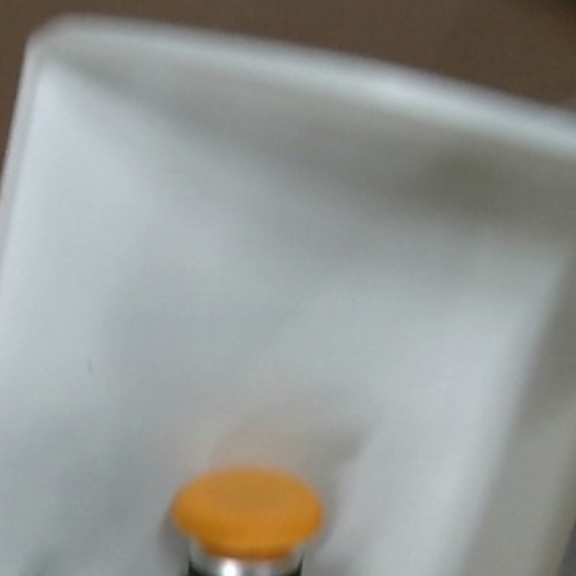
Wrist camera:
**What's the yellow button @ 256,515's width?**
0.026 m

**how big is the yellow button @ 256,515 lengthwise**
0.043 m

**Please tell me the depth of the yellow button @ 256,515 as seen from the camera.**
0.225 m

